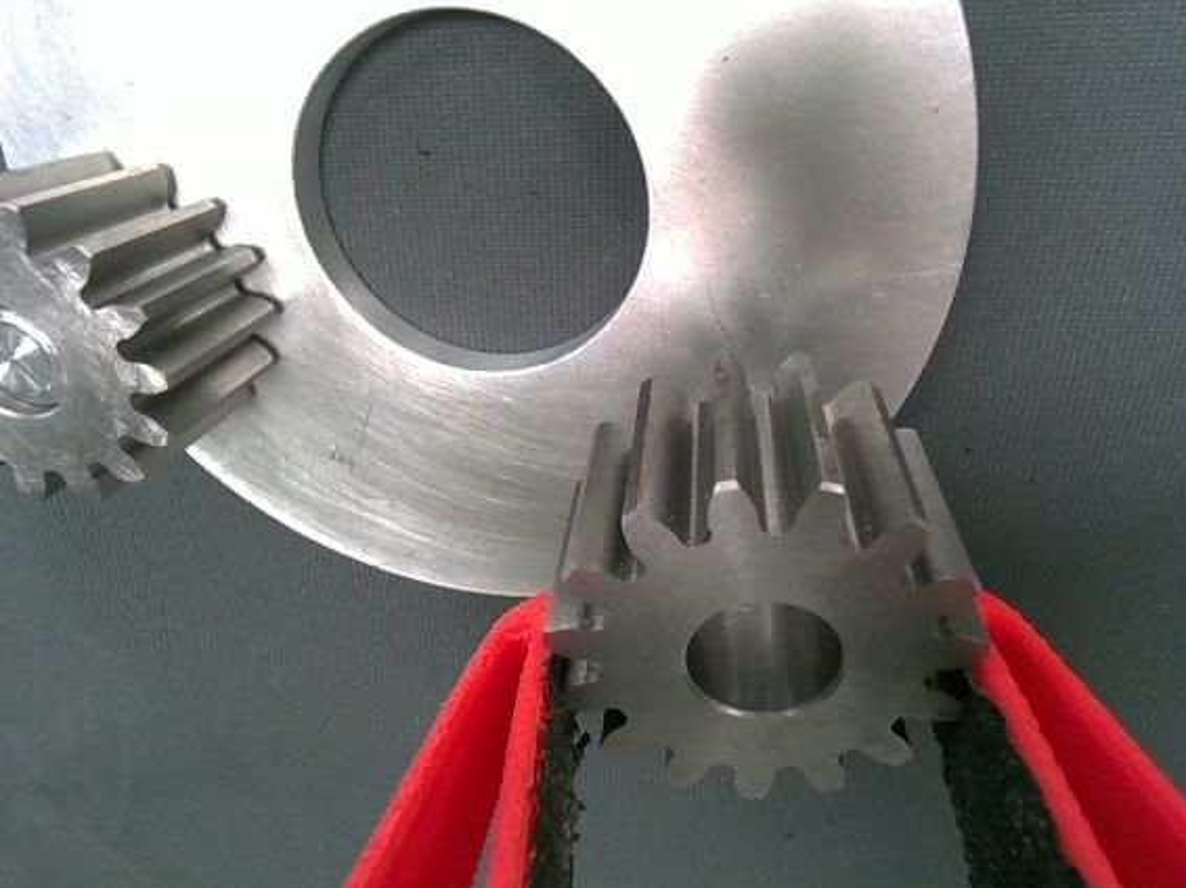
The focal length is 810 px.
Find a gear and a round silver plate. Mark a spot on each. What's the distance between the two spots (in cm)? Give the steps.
Gear: at (133, 350), depth ≈ 9.8 cm
Round silver plate: at (776, 42), depth ≈ 10.0 cm
Offset across the image ≈ 8.8 cm
Depth offset = 10.0 − 9.8 = 0.2 cm
Straight-line distance = √(offset across the image² + depth offset²) = √(8.8² + 0.2²) = 8.8 cm
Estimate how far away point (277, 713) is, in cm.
17.0
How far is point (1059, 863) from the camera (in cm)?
6.2
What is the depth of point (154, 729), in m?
0.176
